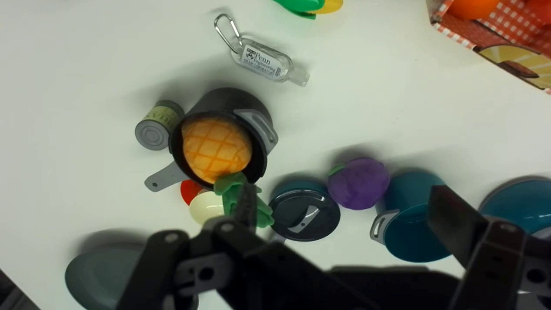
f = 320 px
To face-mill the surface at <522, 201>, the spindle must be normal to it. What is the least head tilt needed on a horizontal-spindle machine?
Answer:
Around 18 deg.
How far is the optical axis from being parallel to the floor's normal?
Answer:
Around 33 deg.
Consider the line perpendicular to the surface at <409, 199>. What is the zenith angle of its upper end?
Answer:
Around 84 deg.
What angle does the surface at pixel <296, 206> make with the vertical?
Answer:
Around 87 deg.
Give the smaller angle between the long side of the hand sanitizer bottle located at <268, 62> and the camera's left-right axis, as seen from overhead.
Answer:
Around 28 deg.
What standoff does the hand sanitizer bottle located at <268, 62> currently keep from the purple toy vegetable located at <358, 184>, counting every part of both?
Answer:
Around 121 mm.
